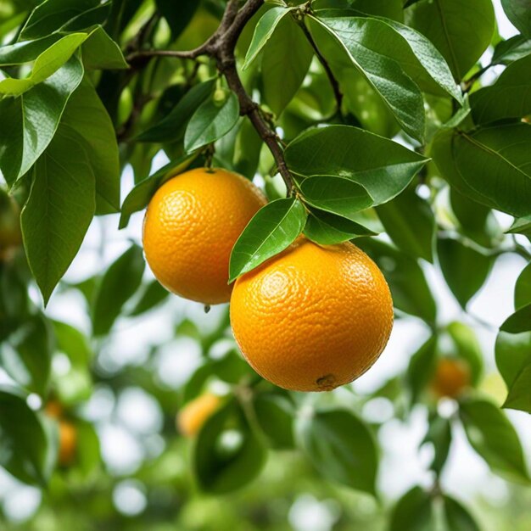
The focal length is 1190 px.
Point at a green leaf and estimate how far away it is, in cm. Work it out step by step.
Location: (58, 208)
Opposite edges: (44, 301), (73, 130)
Size in pixels = √((73 - 44)² + (301 - 130)²) = 173 px
Actual size ≈ 8.4 cm
Distance from the camera = focal length · actual size / size in pixels = 1190 · 8.4 / 173 = 57.8 cm
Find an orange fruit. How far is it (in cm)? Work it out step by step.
Location: (312, 315)
Opposite edges: (234, 336), (390, 295)
Size in pixels = √((390 - 234)² + (336 - 295)²) = 161 px
Actual size ≈ 7.5 cm
Distance from the camera = focal length · actual size / size in pixels = 1190 · 7.5 / 161 = 55.4 cm
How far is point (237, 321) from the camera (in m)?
0.568
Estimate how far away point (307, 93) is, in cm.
79.2
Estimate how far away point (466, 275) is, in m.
0.802
